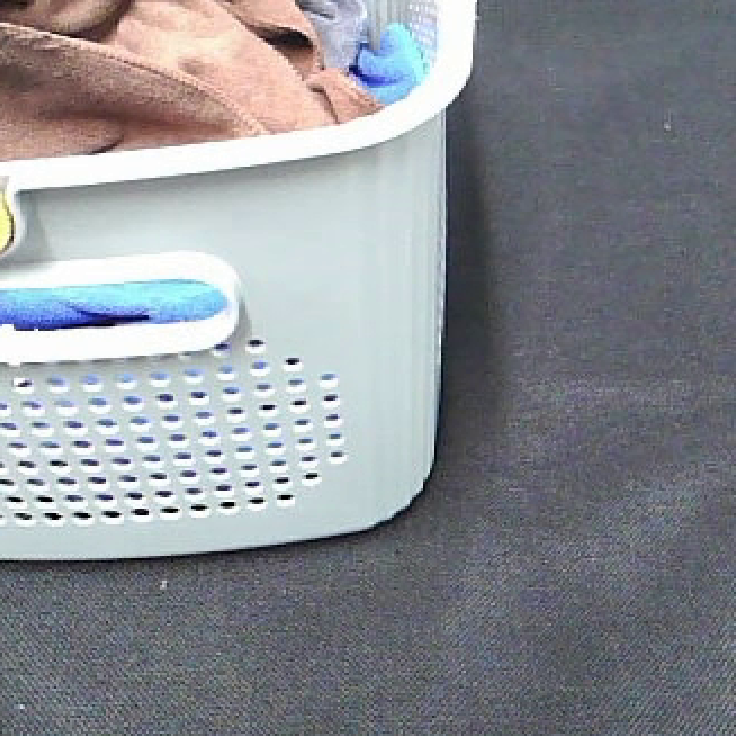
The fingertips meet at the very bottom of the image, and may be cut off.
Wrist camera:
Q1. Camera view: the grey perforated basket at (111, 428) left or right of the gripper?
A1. Left.

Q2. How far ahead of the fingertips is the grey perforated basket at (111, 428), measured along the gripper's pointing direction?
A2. ~0.235 metres.

